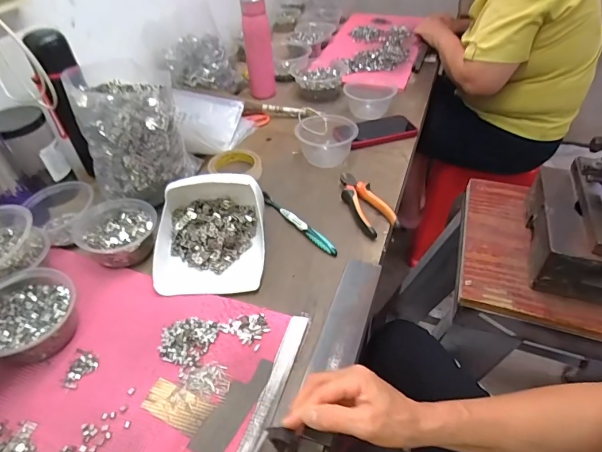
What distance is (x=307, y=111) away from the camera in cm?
86.5

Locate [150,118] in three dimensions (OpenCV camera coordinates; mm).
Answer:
(-218, -156, 563)

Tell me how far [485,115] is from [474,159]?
124 millimetres

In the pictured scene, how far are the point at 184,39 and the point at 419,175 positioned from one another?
2.761 ft

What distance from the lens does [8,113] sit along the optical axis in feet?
2.063

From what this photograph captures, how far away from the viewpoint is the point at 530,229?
0.642m

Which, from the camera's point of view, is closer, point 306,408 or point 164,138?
point 306,408

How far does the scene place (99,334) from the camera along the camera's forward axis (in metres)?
0.477

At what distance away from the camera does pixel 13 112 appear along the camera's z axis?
63.0 cm

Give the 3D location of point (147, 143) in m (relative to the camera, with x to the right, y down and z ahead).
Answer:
(-0.223, -0.120, 0.566)

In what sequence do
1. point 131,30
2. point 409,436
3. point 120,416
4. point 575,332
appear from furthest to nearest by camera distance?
point 131,30 → point 575,332 → point 120,416 → point 409,436

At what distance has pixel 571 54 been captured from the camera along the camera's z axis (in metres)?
0.901

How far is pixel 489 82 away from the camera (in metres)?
0.926

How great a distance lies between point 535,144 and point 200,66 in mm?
884

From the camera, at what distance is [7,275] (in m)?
0.479

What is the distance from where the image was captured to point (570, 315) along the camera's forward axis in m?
0.527

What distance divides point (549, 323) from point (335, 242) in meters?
0.313

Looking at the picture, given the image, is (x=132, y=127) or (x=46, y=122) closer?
(x=132, y=127)

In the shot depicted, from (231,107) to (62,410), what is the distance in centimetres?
62.8

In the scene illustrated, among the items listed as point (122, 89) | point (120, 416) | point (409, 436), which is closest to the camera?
point (409, 436)

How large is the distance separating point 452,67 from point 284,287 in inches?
29.67

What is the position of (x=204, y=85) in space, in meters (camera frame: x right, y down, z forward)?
(-0.218, -0.317, 0.883)
